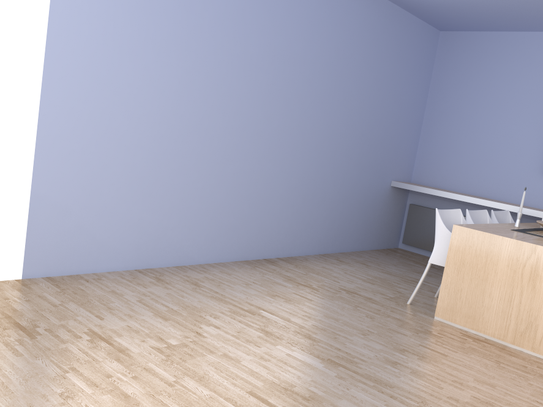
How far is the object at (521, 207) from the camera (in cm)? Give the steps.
Edges: (526, 188), (516, 227)
Actual size ≈ 33.7 cm
Size in the image = √((526 − 516)² + (227 − 188)²) = 40 px
Focal length ≈ 540 px
Depth = focal length × actual size / size in the image = 540 × 33.7 / 40 = 454.9 cm
